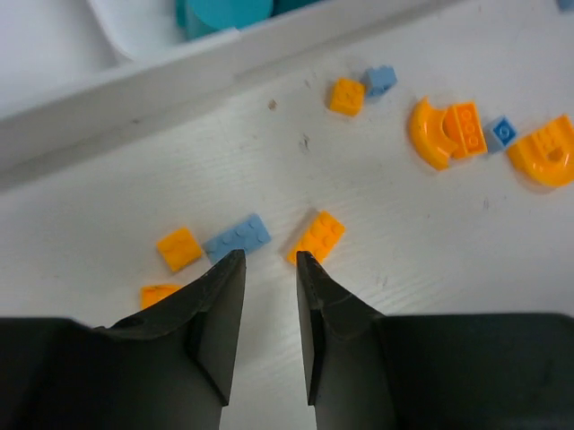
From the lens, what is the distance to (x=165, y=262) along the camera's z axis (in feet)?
0.554

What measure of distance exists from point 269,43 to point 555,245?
0.218 m

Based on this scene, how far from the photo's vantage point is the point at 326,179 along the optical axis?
19.3 centimetres

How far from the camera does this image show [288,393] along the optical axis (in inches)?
6.95

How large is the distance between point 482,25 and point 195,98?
0.195 meters

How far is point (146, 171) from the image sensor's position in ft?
0.561

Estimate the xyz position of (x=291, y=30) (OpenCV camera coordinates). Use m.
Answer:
(0.001, -0.090, 0.165)

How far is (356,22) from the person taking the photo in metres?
0.195

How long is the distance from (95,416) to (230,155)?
152 mm

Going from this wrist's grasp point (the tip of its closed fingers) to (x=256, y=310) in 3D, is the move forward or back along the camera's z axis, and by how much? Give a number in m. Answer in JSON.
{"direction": "forward", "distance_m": 0.028}

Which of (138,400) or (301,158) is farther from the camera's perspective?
(301,158)

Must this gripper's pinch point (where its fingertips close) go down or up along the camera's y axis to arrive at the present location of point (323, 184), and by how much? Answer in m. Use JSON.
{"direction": "up", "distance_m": 0.036}

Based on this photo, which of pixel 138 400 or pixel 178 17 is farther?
pixel 178 17

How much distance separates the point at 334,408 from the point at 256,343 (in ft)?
0.379

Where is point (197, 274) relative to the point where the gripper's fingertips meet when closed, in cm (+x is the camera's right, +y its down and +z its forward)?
(-3.9, 1.0, 2.2)

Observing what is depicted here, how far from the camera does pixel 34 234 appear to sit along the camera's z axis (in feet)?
0.514

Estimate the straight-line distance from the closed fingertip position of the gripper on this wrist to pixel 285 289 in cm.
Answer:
3.8

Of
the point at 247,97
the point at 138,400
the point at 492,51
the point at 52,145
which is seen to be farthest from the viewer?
the point at 492,51

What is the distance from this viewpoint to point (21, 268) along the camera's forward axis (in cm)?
15.4

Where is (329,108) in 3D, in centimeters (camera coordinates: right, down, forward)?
(2.3, -6.2, 19.6)

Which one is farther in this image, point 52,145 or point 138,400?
point 52,145

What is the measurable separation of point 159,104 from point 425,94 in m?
0.155

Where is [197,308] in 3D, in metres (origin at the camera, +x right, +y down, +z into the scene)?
(-0.022, 0.021, 0.085)

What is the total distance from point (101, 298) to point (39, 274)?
0.093ft

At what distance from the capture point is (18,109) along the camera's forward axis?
12.2 centimetres

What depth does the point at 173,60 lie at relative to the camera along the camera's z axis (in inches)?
5.37

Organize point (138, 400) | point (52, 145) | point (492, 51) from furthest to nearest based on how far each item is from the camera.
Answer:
point (492, 51) → point (52, 145) → point (138, 400)
